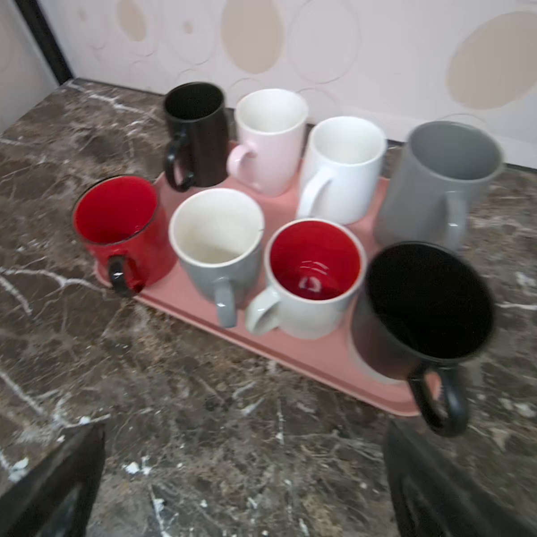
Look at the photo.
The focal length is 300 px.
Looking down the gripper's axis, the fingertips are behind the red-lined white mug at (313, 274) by 218 mm.
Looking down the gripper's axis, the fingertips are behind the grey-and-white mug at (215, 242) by 223 mm.
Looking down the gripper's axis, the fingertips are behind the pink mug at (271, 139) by 283 mm.
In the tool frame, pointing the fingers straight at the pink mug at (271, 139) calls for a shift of 34 mm right and 55 mm up.
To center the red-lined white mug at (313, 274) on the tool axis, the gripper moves 78 mm right and 63 mm down.
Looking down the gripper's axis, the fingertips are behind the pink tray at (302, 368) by 156 mm.
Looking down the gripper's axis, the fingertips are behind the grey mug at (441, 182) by 194 mm.
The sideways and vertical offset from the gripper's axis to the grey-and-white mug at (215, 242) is 25 mm left and 32 mm down.
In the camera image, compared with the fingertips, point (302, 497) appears lower.
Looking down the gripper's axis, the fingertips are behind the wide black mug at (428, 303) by 153 mm.
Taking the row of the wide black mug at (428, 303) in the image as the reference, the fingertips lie below it.
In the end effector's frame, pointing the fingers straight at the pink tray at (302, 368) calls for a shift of 60 mm right and 126 mm down.
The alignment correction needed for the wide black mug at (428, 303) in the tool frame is 161 mm right and 55 mm down.
